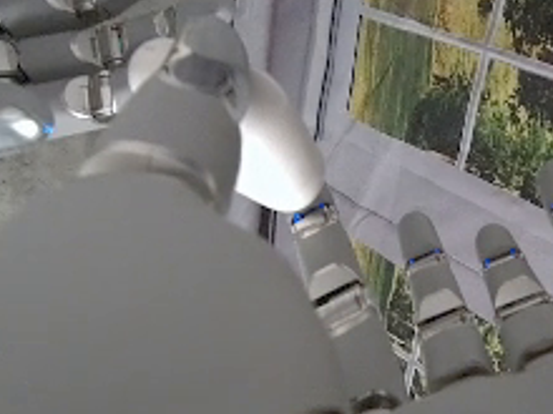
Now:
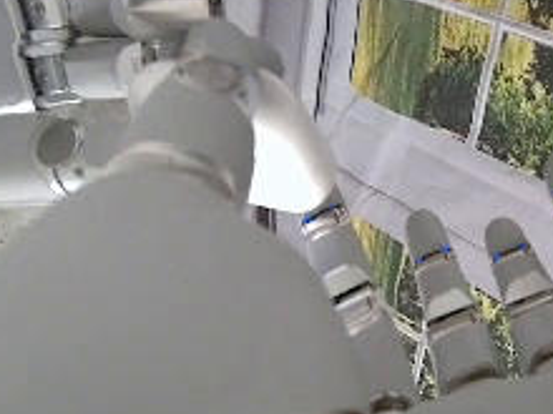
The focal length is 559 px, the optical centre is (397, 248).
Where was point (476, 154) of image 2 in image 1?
[464, 175]
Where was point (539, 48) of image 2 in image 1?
[522, 75]
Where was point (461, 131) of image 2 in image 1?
[450, 154]
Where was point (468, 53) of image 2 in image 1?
[458, 80]
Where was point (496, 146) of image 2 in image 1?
[483, 168]
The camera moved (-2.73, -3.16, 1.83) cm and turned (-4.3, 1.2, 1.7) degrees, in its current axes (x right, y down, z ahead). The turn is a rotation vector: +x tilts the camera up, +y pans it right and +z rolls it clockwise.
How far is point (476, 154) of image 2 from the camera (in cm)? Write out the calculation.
Same point in image 1: (464, 175)
Lens distortion: small, but non-square pixels can throw off triangulation
Estimated depth ≈ 62.6 cm
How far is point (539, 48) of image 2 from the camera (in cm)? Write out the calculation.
Same point in image 1: (522, 75)
Lens distortion: small, but non-square pixels can throw off triangulation
Estimated depth ≈ 55.0 cm
